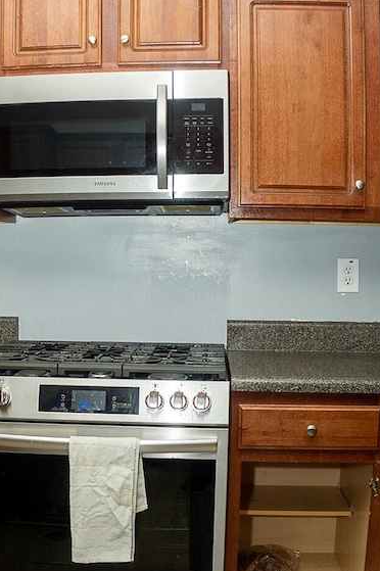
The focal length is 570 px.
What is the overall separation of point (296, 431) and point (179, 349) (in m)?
0.52

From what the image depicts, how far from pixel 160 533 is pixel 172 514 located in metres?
0.07

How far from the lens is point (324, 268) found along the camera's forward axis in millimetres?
2215

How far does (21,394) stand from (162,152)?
33.4 inches

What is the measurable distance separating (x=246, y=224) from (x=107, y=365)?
0.86 meters

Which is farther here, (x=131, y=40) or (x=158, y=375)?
(x=131, y=40)

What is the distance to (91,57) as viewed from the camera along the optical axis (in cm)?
191

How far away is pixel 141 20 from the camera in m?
1.91

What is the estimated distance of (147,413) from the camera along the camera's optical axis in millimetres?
1566

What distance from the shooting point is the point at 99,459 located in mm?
1533

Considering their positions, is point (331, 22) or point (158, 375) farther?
point (331, 22)

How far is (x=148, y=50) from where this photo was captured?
1904 millimetres

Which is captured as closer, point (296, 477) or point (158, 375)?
point (158, 375)

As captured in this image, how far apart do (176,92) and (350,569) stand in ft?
5.33

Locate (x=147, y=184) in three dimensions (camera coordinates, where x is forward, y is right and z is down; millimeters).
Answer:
(1822, -135, -312)

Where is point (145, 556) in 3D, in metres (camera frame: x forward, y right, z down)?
(1.59, -0.13, 0.79)

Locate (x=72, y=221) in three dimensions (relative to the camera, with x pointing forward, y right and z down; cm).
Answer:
(221, -46, -24)

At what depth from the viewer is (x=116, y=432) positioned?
5.13 feet

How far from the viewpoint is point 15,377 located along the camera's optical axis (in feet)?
5.24

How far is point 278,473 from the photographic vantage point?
210 centimetres

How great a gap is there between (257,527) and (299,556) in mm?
176
